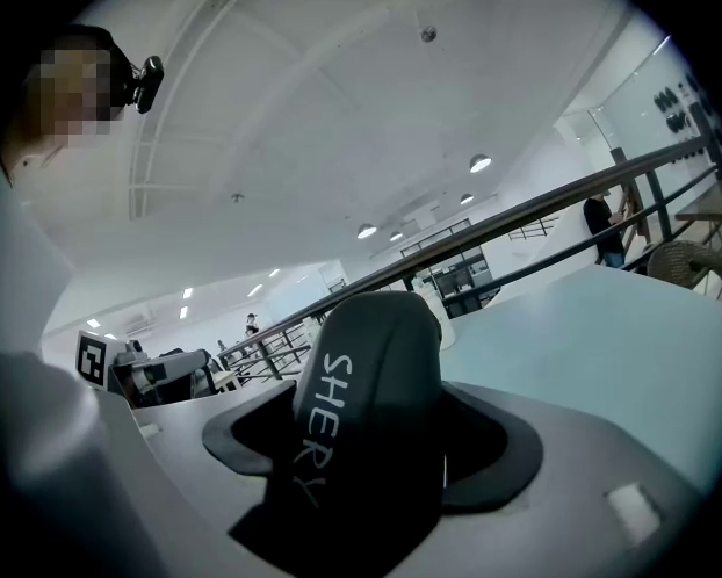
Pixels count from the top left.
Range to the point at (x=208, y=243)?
Estimated at 2.6 m.
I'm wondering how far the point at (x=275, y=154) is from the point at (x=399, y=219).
Around 5.3 m.
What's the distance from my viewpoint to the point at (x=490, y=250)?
It's about 6.3 m away.
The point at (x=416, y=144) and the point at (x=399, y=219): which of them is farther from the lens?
The point at (x=399, y=219), I'd say.
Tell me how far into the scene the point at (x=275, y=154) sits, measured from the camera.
The point at (x=275, y=154) sits about 2.4 m away.
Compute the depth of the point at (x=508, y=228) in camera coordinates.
The camera is 0.5 m from the point at (x=508, y=228).
